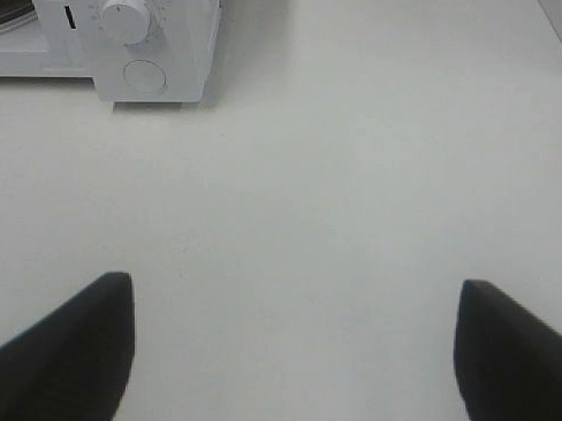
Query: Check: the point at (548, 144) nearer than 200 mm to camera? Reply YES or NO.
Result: NO
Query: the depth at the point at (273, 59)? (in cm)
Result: 57.5 cm from the camera.
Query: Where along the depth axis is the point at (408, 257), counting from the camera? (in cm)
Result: I'd estimate 41.3 cm.
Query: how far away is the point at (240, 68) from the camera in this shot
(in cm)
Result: 56.6 cm or so.
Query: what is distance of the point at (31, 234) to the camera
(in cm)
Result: Estimated at 43.7 cm.
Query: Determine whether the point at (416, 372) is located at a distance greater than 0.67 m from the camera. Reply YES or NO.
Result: NO
